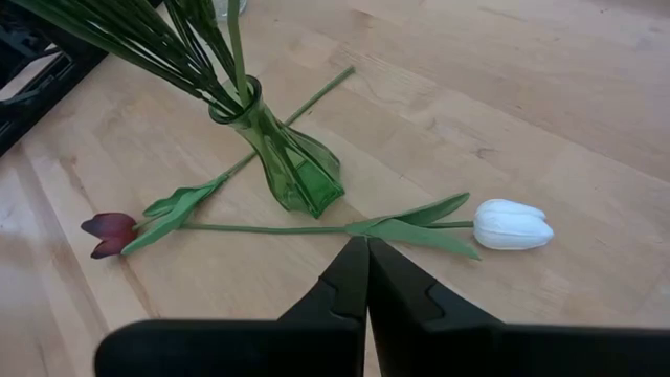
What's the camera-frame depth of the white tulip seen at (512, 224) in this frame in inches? 9
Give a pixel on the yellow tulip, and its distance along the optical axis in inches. yellow tulip not visible
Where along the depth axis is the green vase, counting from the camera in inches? 10
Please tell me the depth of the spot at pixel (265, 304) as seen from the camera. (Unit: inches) 11
